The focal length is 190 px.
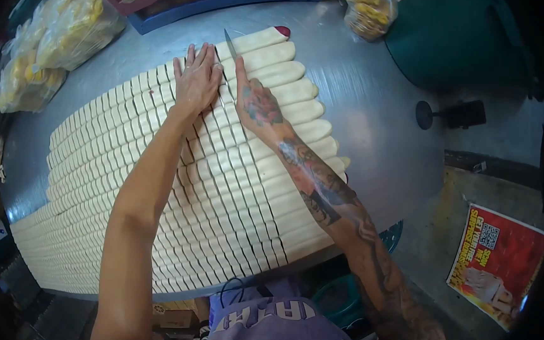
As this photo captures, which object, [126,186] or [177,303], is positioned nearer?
[126,186]

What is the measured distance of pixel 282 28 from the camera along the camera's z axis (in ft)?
1.344

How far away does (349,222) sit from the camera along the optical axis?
295mm

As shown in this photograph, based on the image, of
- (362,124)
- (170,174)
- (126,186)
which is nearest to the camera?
(126,186)

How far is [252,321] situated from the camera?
0.833ft

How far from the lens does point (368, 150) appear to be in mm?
540

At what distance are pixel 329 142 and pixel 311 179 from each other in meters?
0.203

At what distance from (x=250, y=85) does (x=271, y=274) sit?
0.547 m

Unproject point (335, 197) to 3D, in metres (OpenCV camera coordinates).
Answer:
(0.105, 0.046, 0.308)

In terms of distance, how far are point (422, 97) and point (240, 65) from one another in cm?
67.7

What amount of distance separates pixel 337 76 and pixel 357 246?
0.439 m

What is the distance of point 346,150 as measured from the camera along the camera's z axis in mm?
523

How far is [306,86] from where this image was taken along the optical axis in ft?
1.479

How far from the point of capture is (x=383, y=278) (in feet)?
0.701

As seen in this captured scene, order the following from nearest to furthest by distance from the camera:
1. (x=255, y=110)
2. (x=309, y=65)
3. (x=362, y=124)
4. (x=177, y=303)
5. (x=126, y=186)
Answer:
1. (x=126, y=186)
2. (x=255, y=110)
3. (x=309, y=65)
4. (x=362, y=124)
5. (x=177, y=303)

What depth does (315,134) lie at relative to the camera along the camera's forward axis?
471 millimetres

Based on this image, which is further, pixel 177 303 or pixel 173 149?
pixel 177 303

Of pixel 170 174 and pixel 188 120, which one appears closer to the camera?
pixel 170 174

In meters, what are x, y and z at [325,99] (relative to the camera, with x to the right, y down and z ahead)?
(0.147, -0.189, 0.490)

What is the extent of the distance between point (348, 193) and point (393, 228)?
3.160 ft

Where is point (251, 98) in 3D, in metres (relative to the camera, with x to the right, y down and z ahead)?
(-0.036, -0.130, 0.335)

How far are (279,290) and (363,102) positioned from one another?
2.019 ft

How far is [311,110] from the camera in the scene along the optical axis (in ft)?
1.491
